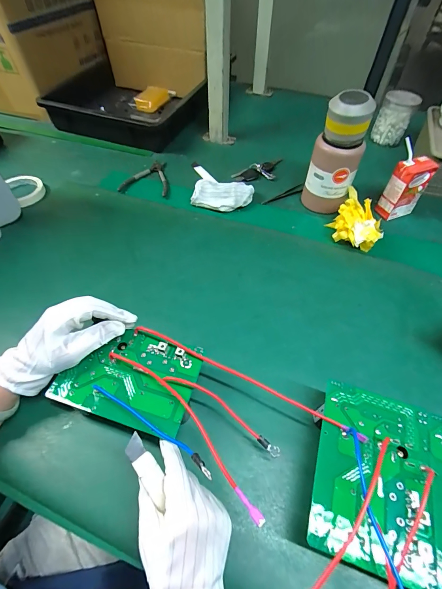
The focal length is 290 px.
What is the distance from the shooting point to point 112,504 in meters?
0.323

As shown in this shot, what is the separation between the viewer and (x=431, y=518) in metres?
0.270

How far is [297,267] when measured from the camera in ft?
1.698

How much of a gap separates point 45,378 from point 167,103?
0.826 m

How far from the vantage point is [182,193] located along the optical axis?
24.76 inches

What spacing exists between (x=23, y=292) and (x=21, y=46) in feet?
2.327

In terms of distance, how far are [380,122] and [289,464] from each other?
827mm

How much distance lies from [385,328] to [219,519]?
0.346 m

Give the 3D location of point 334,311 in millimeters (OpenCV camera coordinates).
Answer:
(182, 27, 465)

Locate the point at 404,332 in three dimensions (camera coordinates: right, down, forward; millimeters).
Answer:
(280, 58, 442)

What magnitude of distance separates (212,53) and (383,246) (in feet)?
1.828

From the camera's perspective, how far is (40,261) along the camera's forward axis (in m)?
0.552

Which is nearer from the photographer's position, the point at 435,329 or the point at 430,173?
the point at 435,329

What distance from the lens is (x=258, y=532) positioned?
305 millimetres

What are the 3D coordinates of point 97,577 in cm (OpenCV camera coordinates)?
(-15.2, 34.7, 35.6)

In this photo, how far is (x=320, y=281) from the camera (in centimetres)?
50.2

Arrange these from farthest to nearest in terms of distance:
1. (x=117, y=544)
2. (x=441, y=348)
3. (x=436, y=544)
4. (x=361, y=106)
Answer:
(x=361, y=106) > (x=441, y=348) > (x=117, y=544) > (x=436, y=544)

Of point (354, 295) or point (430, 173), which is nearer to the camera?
point (354, 295)

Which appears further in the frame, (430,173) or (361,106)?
(430,173)

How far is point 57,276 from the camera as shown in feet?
1.790

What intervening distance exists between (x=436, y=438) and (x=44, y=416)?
1.496 ft

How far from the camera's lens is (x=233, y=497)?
32.2 cm

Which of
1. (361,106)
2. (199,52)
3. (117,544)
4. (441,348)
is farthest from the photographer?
(199,52)
